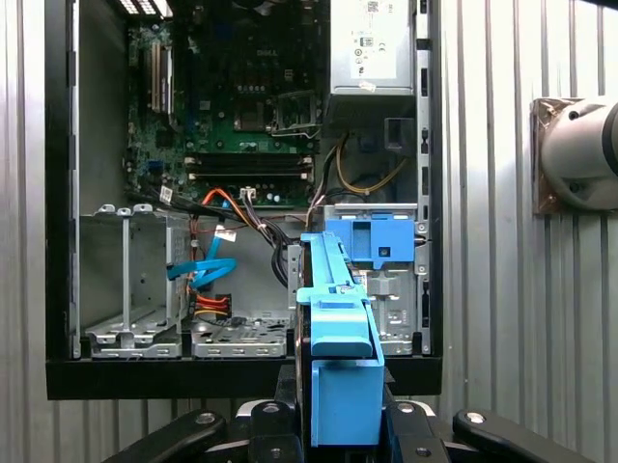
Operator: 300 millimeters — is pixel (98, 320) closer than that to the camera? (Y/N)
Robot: N
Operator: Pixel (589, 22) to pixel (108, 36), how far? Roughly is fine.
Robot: 640 millimeters
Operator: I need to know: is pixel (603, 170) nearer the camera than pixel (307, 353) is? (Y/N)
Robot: N
